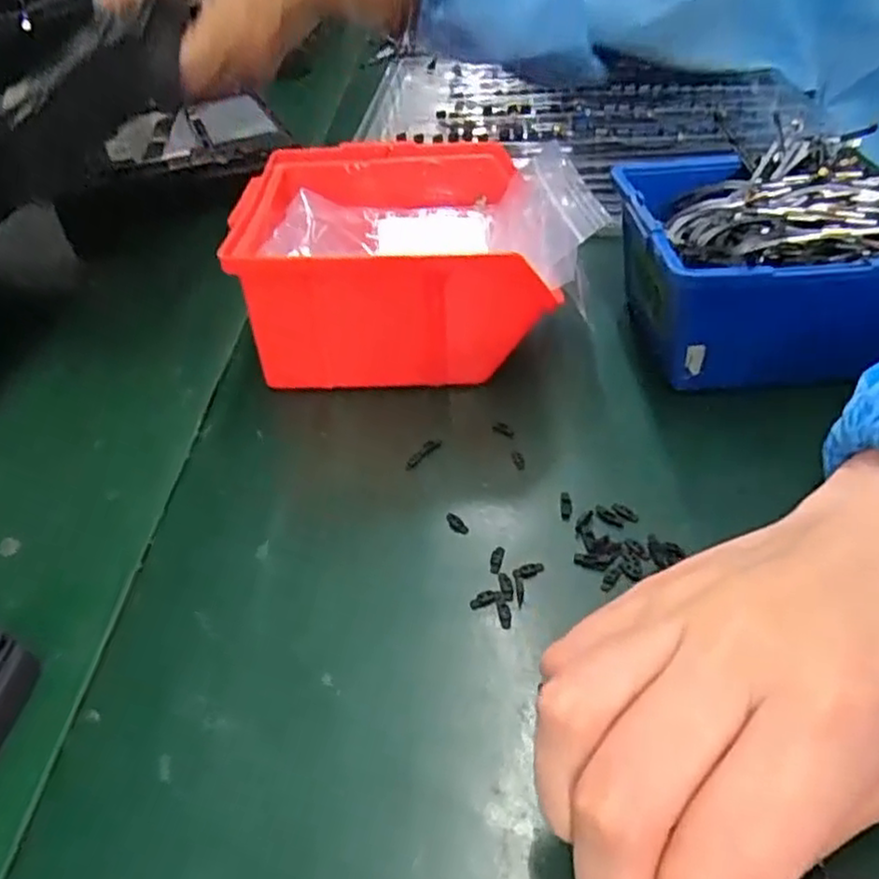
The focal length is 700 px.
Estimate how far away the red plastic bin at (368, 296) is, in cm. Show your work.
Edges: (221, 268), (534, 270)
Actual size: about 14.6 cm
Size in pixels = sqrt((534 - 221)^2 + (270 - 268)^2) = 313 px
Distance = focal length * actual size / size in pixels = 700 * 14.6 / 313 = 32.7 cm
